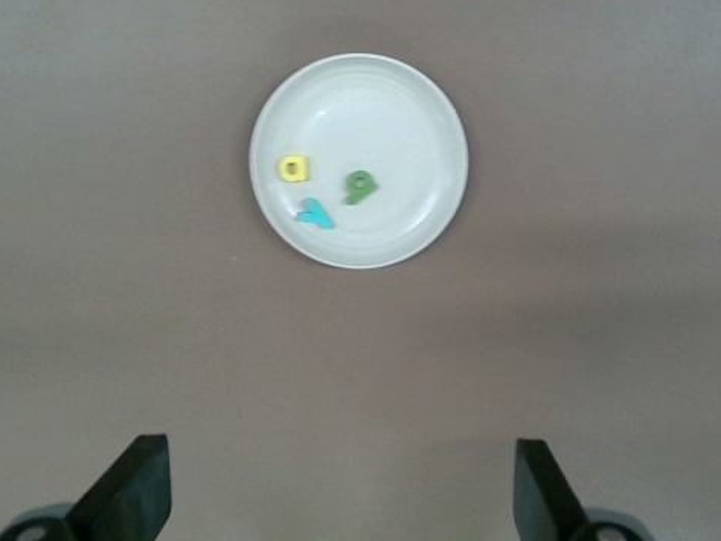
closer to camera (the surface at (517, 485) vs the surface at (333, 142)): The surface at (517, 485).
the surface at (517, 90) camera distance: 54cm.
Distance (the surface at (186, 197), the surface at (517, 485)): 49cm.
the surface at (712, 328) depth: 61cm.
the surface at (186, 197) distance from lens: 57cm.
